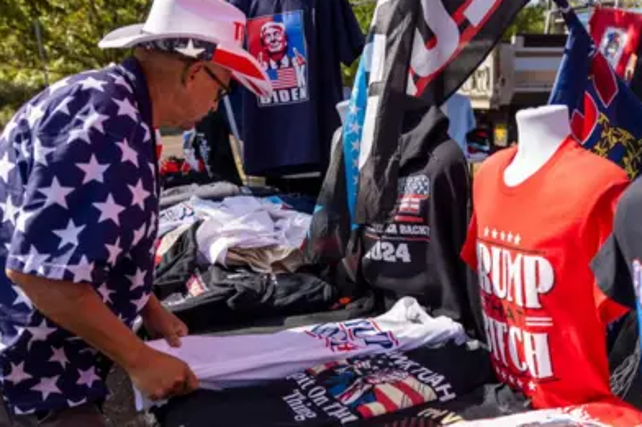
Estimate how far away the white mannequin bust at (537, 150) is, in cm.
179.7
